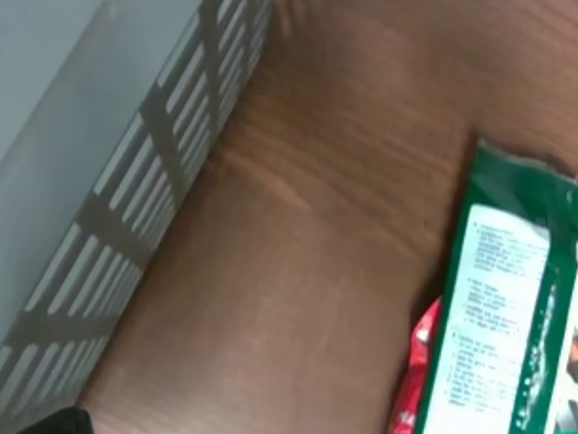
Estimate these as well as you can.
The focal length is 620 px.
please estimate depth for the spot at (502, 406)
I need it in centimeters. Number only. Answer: 32.9
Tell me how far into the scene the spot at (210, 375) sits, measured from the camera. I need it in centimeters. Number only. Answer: 37.3
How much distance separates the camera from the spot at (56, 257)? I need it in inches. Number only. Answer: 7.5
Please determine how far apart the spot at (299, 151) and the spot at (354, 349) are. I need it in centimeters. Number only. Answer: 13.1
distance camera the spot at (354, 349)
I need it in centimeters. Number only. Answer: 37.9
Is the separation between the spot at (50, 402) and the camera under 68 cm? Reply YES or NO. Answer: YES.
